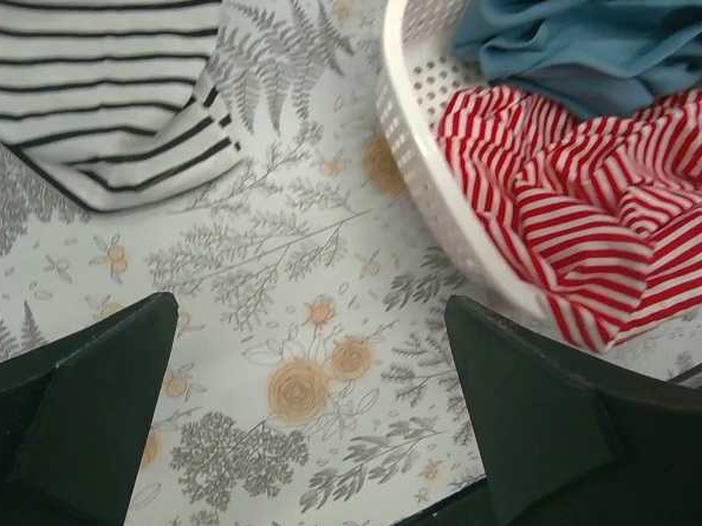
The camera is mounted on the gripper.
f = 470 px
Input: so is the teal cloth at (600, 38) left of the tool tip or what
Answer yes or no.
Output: No.
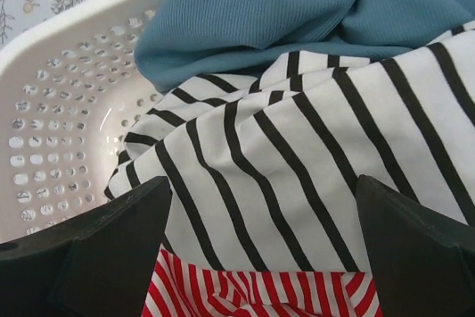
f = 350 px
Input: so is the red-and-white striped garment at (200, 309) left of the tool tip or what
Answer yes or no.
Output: Yes.
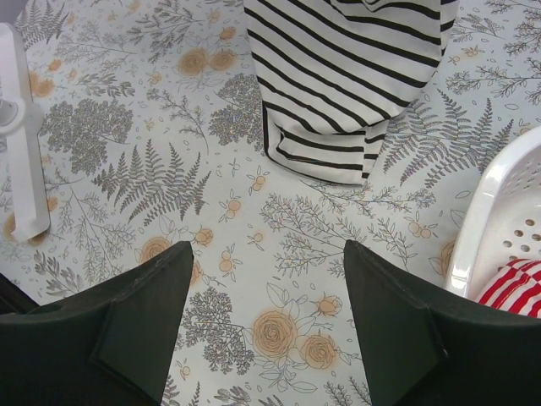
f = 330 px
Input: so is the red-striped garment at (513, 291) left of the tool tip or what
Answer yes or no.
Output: No.
